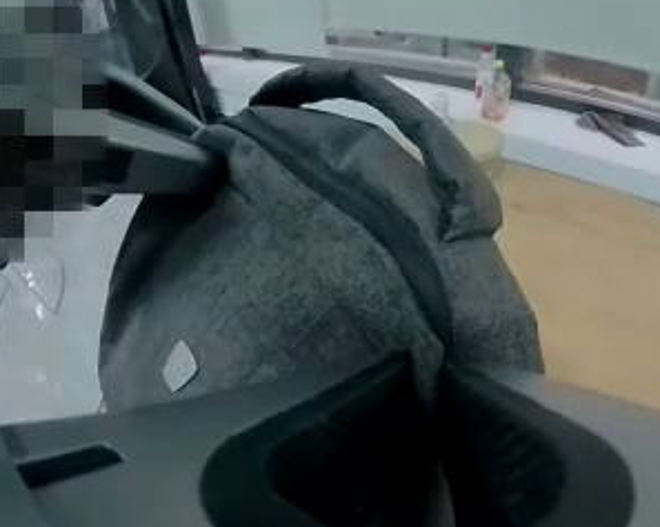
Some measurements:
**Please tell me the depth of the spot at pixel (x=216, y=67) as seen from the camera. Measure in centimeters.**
228.7

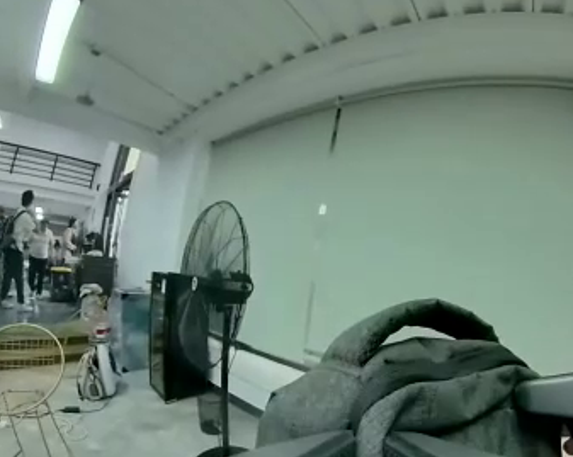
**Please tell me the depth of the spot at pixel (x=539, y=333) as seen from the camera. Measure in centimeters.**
93.2

